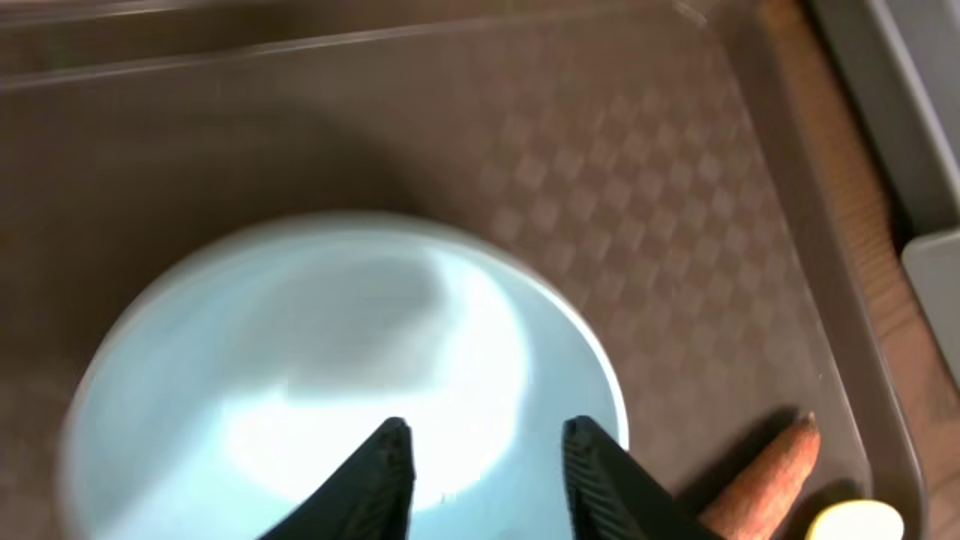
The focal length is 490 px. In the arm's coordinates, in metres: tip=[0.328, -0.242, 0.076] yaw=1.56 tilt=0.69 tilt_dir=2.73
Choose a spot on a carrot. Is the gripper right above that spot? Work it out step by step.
Carrot: at (744, 515)
Going straight down, the gripper lands at: (410, 402)
Gap right in the picture ~ 0.124 m
Gap up in the picture ~ -0.043 m
Picture right, in the arm's axes = (cos(yaw), sin(yaw)) = (cos(1.56), sin(1.56)) = (0.011, 1.000)
Picture up, in the arm's axes = (-sin(yaw), cos(yaw)) = (-1.000, 0.011)
Move = gap right * picture right + gap up * picture up = 0.124 * (0.011, 1.000) + (-0.043) * (-1.000, 0.011) = (0.044, 0.124) m
New position = tip + move = (0.328, -0.242) + (0.044, 0.124) = (0.372, -0.118) m
Length of the move = sqrt(0.044**2 + 0.124**2) = 0.132 m
Lined up (within 0.02 m)? 0.132 >= 0.02, so no
